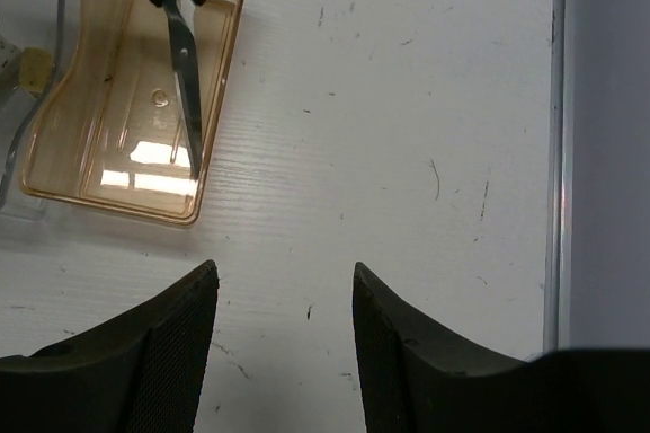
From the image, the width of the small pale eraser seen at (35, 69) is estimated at 1.5 centimeters.
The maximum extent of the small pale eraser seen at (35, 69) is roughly 2.4 centimeters.
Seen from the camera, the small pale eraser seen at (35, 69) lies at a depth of 22.9 centimeters.
